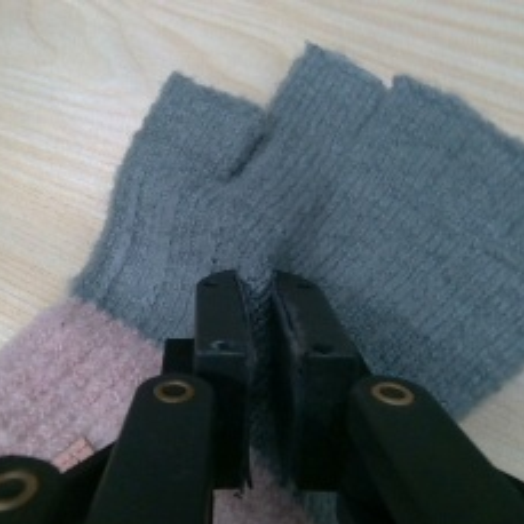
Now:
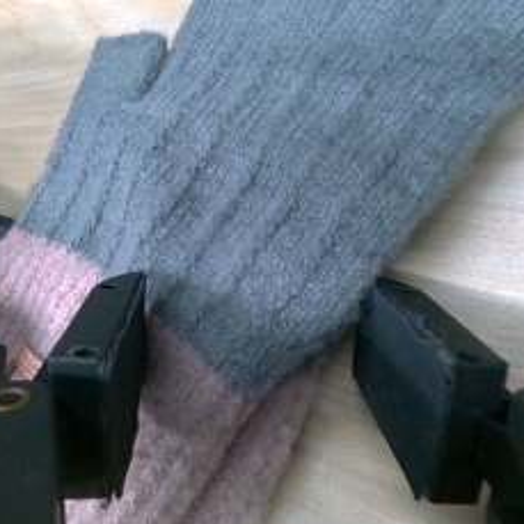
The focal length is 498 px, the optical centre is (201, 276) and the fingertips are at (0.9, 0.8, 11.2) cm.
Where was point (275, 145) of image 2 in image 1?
[349, 309]
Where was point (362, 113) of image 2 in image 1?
[436, 297]
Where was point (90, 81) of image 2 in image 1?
[161, 128]
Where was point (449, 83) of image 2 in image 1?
[522, 292]
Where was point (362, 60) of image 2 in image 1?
[445, 242]
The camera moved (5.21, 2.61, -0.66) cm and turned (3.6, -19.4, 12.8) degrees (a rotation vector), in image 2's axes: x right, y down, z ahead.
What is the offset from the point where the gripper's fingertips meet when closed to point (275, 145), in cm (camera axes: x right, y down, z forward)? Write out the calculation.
In image 1: (349, 309)
Lens distortion: small
Without the rotation = (349, 309) rotated by (-3.6, 19.4, -12.8) degrees = (571, 288)
Parallax in x = 571 - 275 = 296 px
Pixels from centre = 571 - 201 = 370 px
Depth = (focal length · move right - pixels from centre · move ahead) / parallax = (498 · 5.21 - 370 · (-0.66)) / 296 = (2594.58 - (-244.2)) / 296 = 2838.78 / 296 = 9.6 cm
Right of the camera = (x - centre x) · depth / focal length = (275 - 201) · 9.6 / 498 = 1.4 cm
Down from the camera = (y - centre y) · depth / focal length = (145 - 276) · 9.6 / 498 = -2.5 cm
From the fingertips = (right, down, depth) - fingertips = (1.4, -2.5, 9.6) - (0.9, 0.8, 11.2) = (0.5, -3.3, -1.6) cm
Would the fingertips close on that exact spot? no
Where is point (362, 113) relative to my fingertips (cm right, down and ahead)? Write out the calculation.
In image 1: (436, 297)
Lens distortion: small
Without the rotation = (436, 297) rotated by (-3.6, 19.4, -12.8) degrees = (695, 249)
Parallax in x = 695 - 362 = 333 px
Pixels from centre = 695 - 201 = 494 px
Depth = (focal length · move right - pixels from centre · move ahead) / parallax = (498 · 5.21 - 494 · (-0.66)) / 333 = (2594.58 - (-326.04)) / 333 = 2920.62 / 333 = 8.8 cm
Right of the camera = (x - centre x) · depth / focal length = (362 - 201) · 8.8 / 498 = 2.8 cm
Down from the camera = (y - centre y) · depth / focal length = (113 - 276) · 8.8 / 498 = -2.9 cm
From the fingertips = (right, down, depth) - fingertips = (2.8, -2.9, 8.8) - (0.9, 0.8, 11.2) = (1.9, -3.7, -2.4) cm
Would the fingertips close on that exact spot? no
